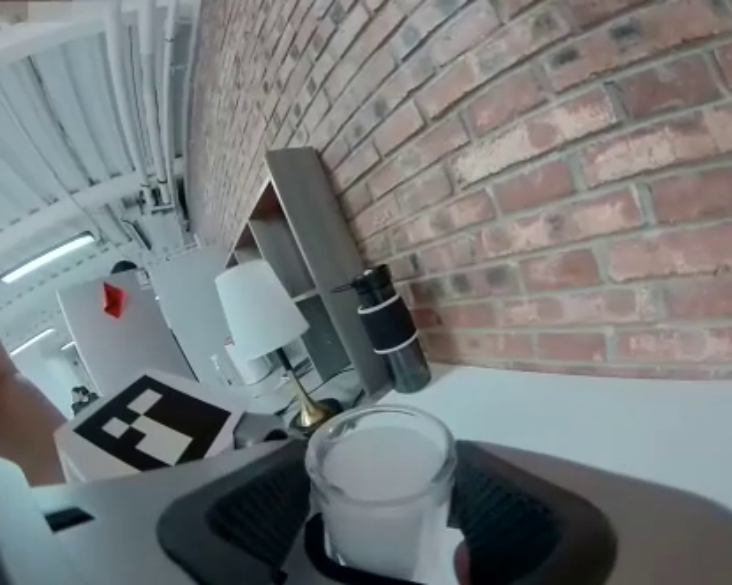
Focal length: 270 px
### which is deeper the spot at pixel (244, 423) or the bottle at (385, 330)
the bottle at (385, 330)

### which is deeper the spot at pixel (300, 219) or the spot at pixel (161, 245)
the spot at pixel (161, 245)

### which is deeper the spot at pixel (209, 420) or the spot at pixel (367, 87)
the spot at pixel (367, 87)

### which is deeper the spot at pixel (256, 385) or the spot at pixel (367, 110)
the spot at pixel (256, 385)

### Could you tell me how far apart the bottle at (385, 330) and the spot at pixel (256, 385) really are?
about 79.7 centimeters

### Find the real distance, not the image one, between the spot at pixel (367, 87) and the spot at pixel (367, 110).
about 4.2 centimeters

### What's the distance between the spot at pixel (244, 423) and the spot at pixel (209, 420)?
about 1.6 centimeters

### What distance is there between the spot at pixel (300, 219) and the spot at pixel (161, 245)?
about 402.7 centimeters

